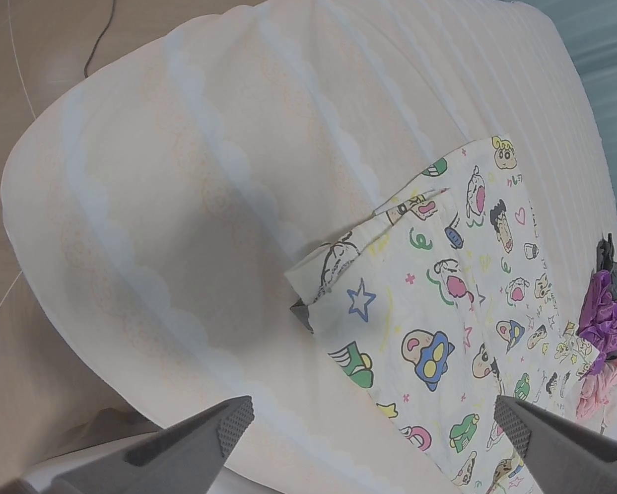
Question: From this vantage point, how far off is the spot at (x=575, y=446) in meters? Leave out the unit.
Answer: 0.027

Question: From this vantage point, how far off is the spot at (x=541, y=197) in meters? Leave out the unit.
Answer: 0.293

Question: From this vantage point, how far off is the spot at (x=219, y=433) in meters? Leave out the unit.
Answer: 0.069

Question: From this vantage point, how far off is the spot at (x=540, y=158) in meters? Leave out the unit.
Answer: 0.304

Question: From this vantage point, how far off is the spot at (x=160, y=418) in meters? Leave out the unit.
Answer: 0.130

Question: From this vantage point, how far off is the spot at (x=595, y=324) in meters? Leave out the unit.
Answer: 0.341

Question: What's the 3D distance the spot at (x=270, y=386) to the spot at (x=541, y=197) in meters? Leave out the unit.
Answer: 0.439

